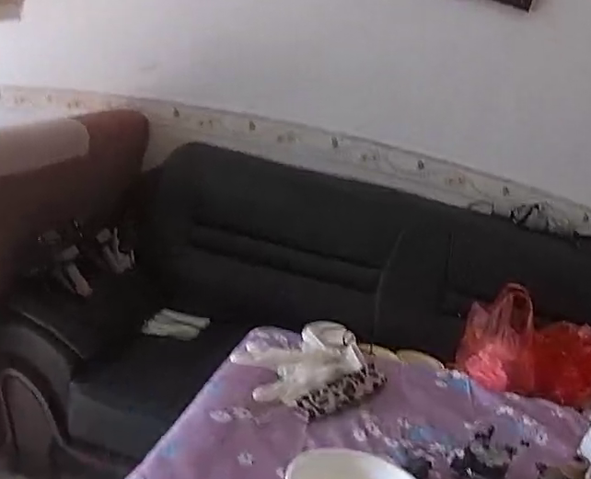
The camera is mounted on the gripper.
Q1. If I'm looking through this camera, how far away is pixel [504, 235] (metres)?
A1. 1.69 m

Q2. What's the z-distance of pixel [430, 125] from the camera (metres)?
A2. 1.85 m

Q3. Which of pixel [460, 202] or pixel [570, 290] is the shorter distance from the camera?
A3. Pixel [570, 290]

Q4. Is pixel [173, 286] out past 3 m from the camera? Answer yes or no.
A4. No

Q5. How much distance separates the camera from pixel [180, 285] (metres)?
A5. 1.75 m

